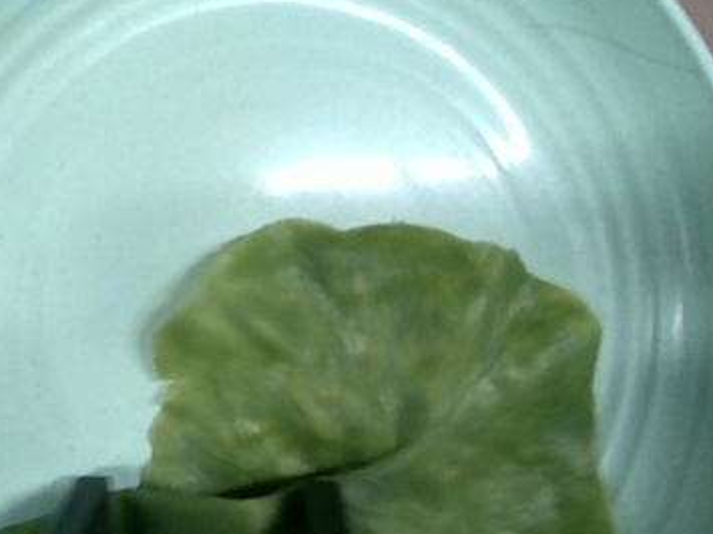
the spot at 374,440/the spot at 657,348 farther from lens:
spot at 657,348
the spot at 505,380 observed depth (cm):
16.7
the spot at 147,478 to the spot at 481,452 dist (cm):
6.8
estimated 3D distance, the spot at 374,440 to the spot at 585,476 (cm):
4.5
the spot at 147,478 depth (from camera) (cm):
15.4
